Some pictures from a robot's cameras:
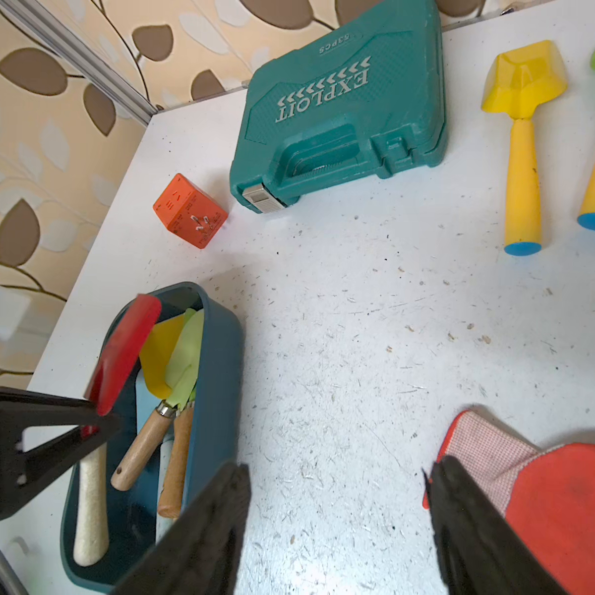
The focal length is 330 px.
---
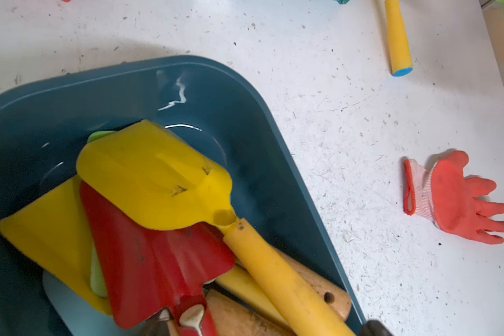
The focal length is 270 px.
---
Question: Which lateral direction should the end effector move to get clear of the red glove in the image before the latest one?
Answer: left

